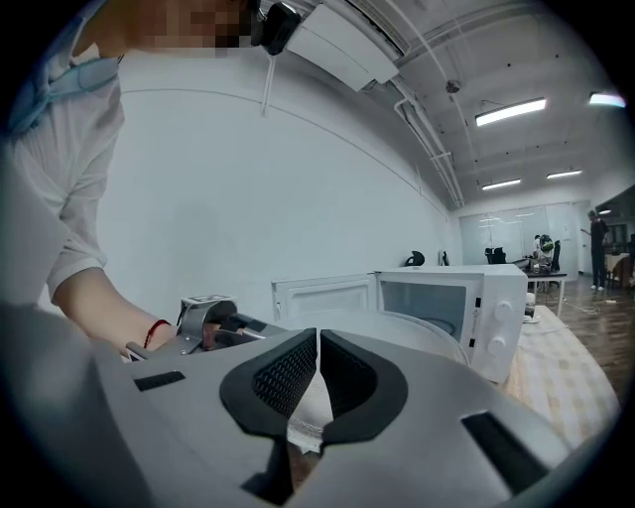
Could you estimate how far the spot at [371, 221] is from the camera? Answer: I'd say 49.9 inches.
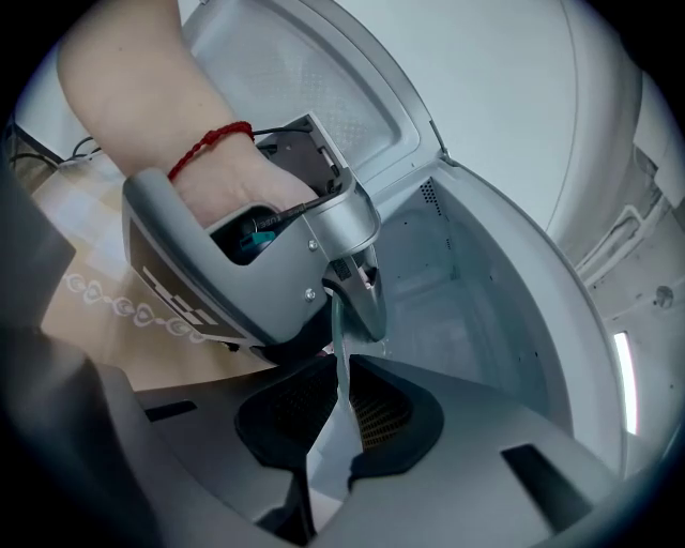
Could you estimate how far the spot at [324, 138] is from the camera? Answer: I'd say 3.8 inches.
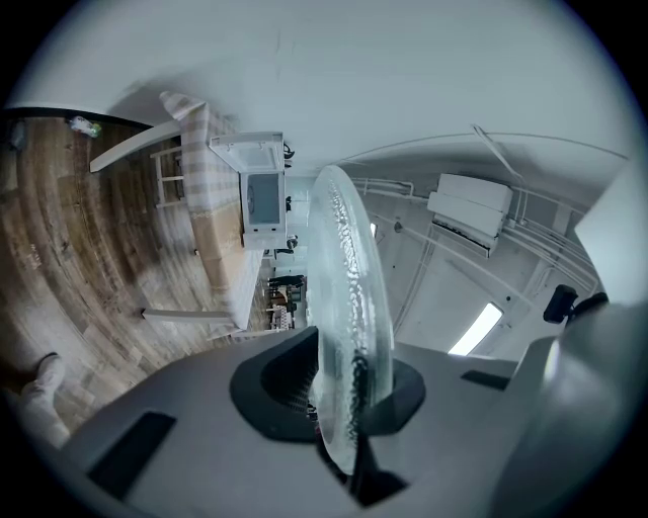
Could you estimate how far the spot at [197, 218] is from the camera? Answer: I'd say 17.2 inches.
